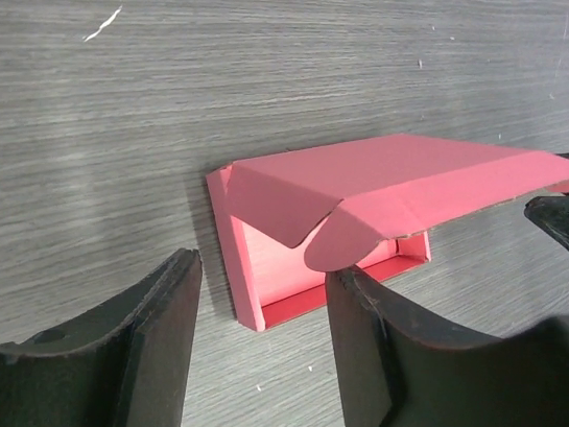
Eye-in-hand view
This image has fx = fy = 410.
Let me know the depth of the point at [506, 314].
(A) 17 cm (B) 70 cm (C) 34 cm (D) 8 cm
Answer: (C) 34 cm
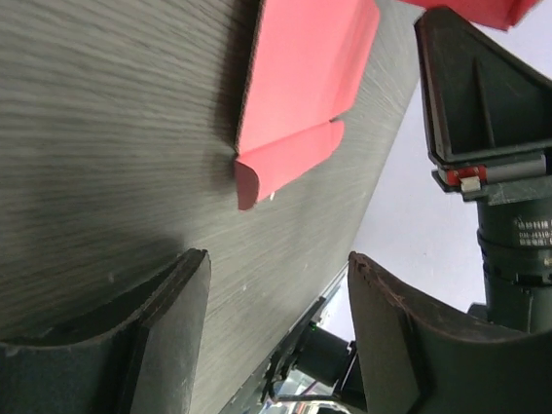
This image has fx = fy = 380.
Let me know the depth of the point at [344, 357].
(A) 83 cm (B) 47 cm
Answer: (B) 47 cm
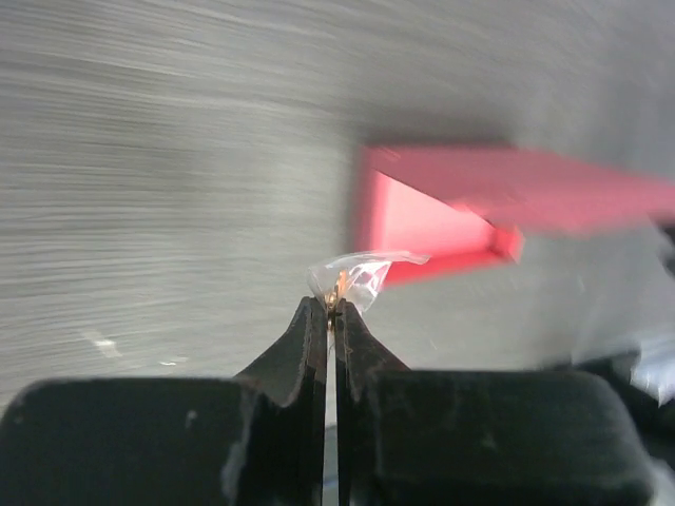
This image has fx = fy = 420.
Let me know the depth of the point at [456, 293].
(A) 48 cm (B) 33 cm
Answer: (B) 33 cm
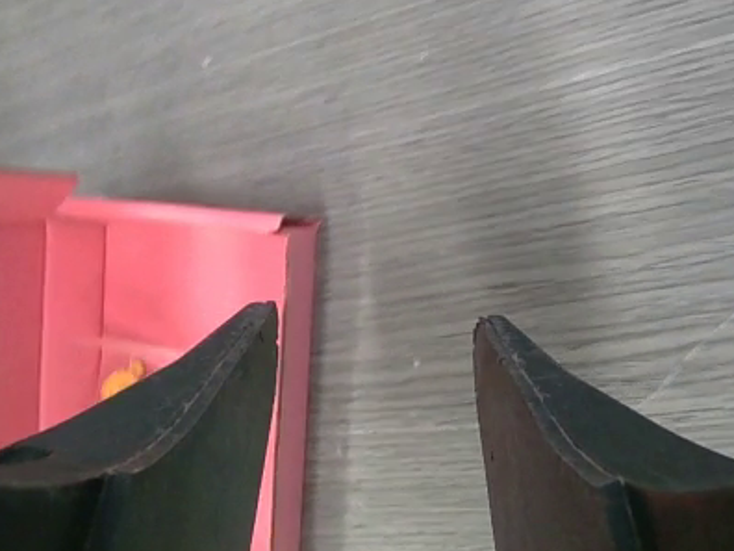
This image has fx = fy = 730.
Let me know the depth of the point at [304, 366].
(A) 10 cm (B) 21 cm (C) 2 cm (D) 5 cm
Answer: (B) 21 cm
